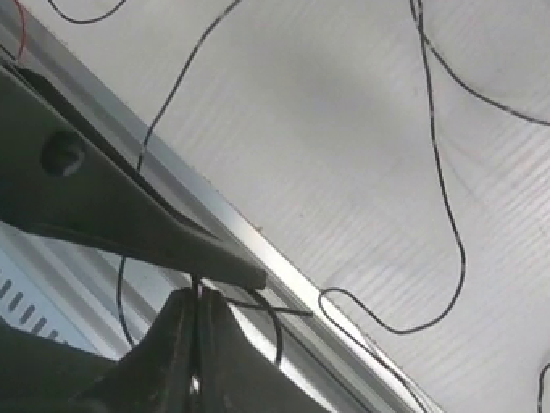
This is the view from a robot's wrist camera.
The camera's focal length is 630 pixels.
Input: Depth reading at pixel (63, 66)?
(A) 34.9 cm
(B) 52.4 cm
(C) 23.2 cm
(D) 15.5 cm
Output: (A)
Input: Distance from pixel (63, 66) to pixel (392, 237)?
(A) 20.3 cm
(B) 10.7 cm
Output: (A)
Input: Compute the depth of pixel (207, 307) in camera coordinates.
(A) 8.6 cm
(B) 12.4 cm
(C) 18.0 cm
Output: (B)
Input: camera to pixel (184, 233) distance pls
(A) 6.4 cm
(B) 3.3 cm
(C) 24.8 cm
(D) 12.6 cm
Output: (D)
Input: Where along the depth axis is pixel (307, 49), counting from the camera?
(A) 64.6 cm
(B) 44.7 cm
(C) 31.0 cm
Output: (C)
Input: Does the gap between the lens and pixel (470, 18) exceed 40 cm?
(A) Yes
(B) No
Output: (B)
Input: Under 20 cm from the camera, pixel (368, 84)?
(A) Yes
(B) No
Output: (B)
Input: what is distance of pixel (392, 237) to the camera
(A) 9.7 cm
(B) 17.4 cm
(C) 56.9 cm
(D) 31.5 cm
Output: (D)
